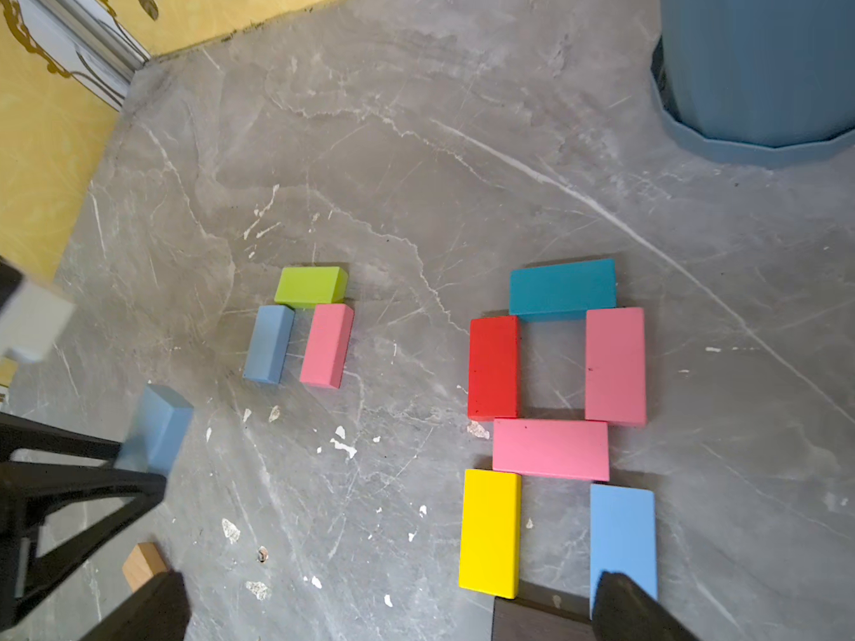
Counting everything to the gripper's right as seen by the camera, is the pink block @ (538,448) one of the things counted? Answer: yes
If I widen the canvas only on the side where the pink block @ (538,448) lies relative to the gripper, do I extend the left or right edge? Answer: right
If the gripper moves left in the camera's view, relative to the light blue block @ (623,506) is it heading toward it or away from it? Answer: away from it
